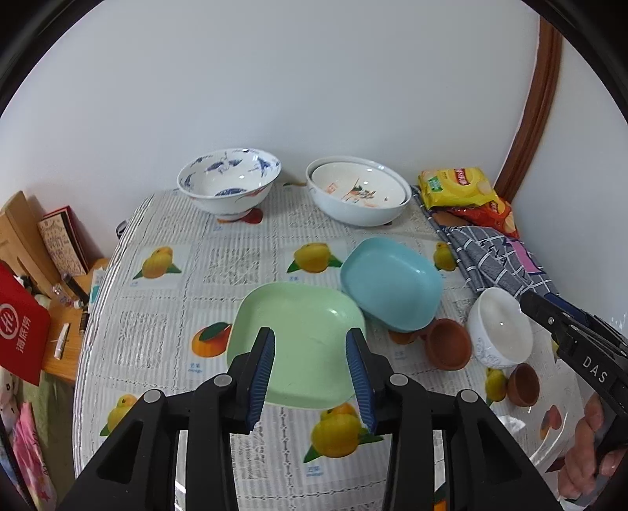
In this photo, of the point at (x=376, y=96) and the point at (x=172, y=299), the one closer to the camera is the point at (x=172, y=299).
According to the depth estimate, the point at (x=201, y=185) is 0.402 metres from the camera.
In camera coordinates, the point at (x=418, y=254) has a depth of 0.346 metres.
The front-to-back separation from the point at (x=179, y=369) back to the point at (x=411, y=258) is 0.118 metres.
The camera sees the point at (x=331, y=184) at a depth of 0.465 metres.
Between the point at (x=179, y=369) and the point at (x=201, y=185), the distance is 0.328 metres.
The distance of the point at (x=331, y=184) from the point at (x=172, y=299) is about 0.360 metres.
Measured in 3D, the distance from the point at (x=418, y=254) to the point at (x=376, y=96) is 0.330 metres.
